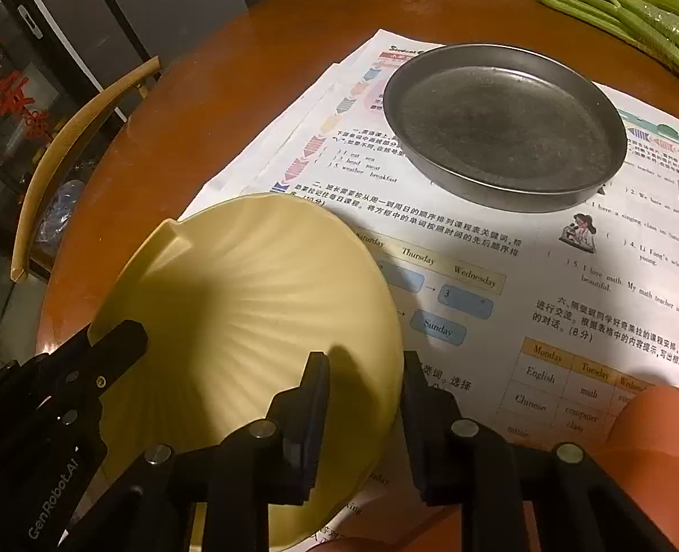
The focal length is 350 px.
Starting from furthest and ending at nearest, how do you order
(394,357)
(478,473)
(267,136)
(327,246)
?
1. (267,136)
2. (327,246)
3. (394,357)
4. (478,473)

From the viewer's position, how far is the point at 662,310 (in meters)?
0.105

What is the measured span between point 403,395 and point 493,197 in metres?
0.095

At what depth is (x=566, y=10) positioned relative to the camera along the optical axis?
0.217 metres

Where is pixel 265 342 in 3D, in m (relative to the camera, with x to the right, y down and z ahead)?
(-0.031, 0.028, 0.142)

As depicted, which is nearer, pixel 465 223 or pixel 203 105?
pixel 465 223

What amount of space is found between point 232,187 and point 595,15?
37.3cm

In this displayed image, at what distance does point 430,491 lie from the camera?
0.063 metres

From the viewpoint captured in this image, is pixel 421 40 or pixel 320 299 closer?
pixel 320 299

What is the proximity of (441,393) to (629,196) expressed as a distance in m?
0.149

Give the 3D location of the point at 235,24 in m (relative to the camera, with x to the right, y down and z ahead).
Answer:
(-0.138, -0.317, 0.344)

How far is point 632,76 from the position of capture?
0.169 meters

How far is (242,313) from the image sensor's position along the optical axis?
15.1 cm

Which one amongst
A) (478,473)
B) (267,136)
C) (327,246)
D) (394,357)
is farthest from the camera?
(267,136)

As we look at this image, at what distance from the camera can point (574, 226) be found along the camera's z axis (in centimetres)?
13.4

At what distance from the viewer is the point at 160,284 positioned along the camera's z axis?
0.544ft

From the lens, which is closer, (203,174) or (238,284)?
(238,284)

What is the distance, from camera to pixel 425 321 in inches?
5.29

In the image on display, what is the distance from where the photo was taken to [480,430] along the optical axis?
7.2 cm

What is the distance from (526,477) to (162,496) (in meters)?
0.079

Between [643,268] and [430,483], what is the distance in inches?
5.51

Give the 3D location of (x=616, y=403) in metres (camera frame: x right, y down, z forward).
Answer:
(0.107, 0.051, 0.097)

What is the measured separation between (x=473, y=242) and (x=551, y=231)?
0.039m
